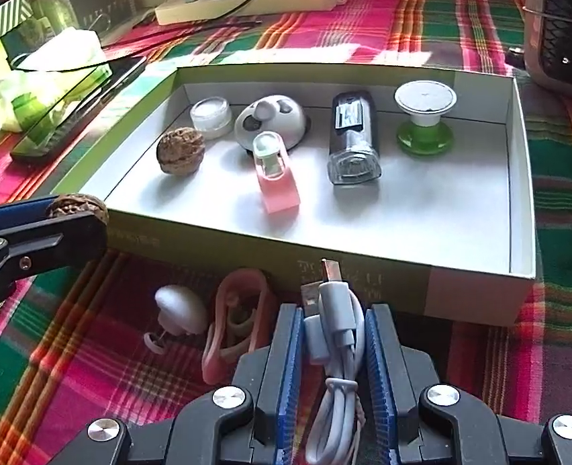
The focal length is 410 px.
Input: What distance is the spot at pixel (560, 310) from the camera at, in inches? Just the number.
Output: 5.7
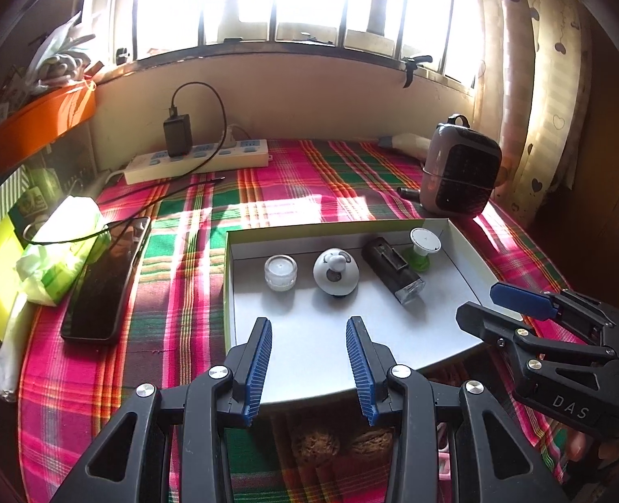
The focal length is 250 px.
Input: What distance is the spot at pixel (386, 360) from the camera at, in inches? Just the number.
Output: 3.3
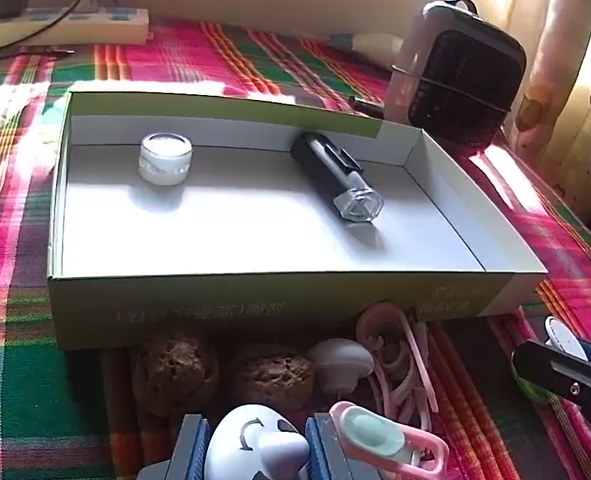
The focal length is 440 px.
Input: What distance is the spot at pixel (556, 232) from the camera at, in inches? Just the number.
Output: 14.9
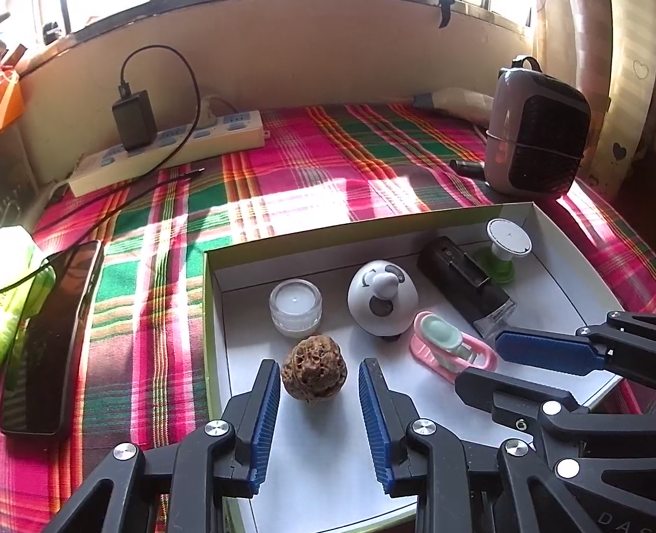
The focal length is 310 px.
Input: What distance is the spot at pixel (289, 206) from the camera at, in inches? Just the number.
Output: 9.7
